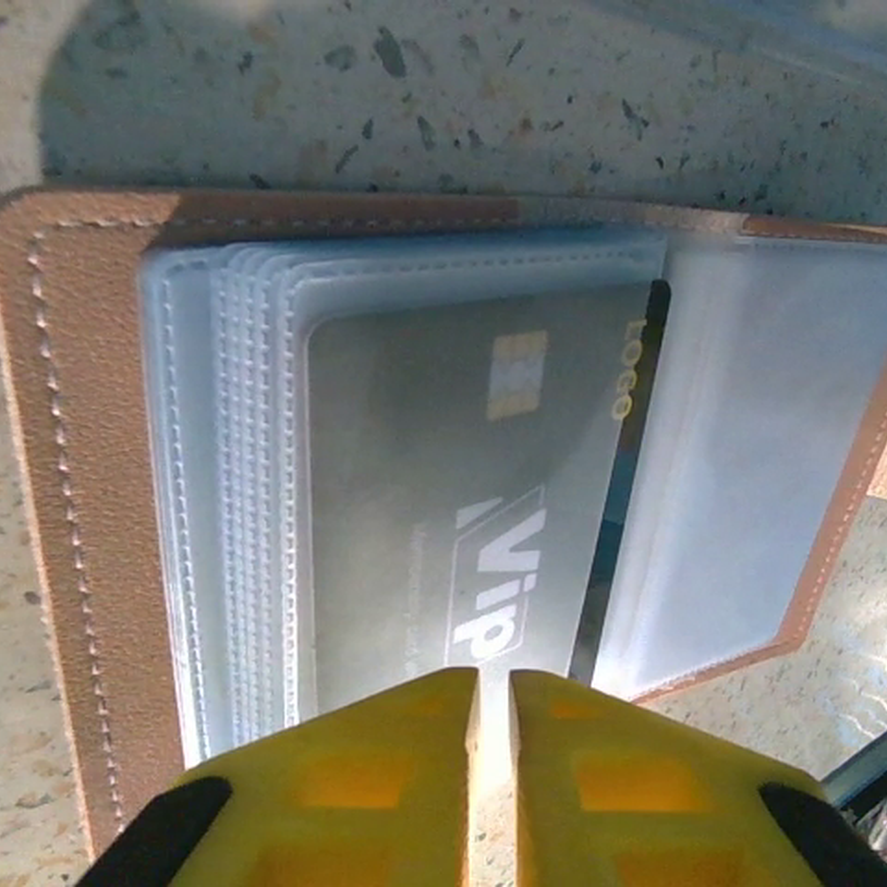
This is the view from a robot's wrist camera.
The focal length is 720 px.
**Question:** Which way should the card holder at [69, 481] slide to get farther from the centre of the photo, left or right?
**Answer:** left

**Question:** If this picture were projected onto a translucent screen, which side would the card holder at [69, 481] be on for someone watching from behind it: left or right?
**Answer:** right

